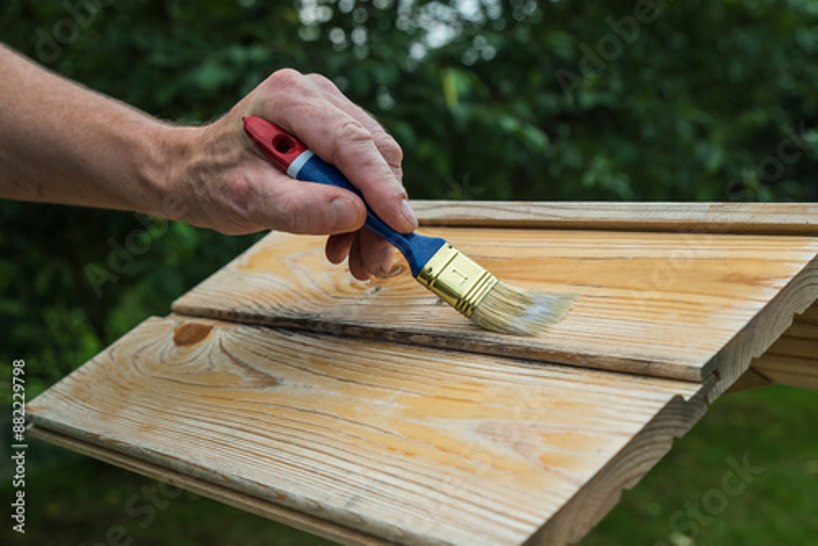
Q: Can the hand, opened 0.96 centimeters, get around the paintbrush located at (x=424, y=250)?
Options: No | Yes
A: No
Q: Along the viewing direction, how far away is the paintbrush located at (x=424, y=250)?
Options: 30 centimeters | 64 centimeters | 6 centimeters | 14 centimeters
A: 64 centimeters
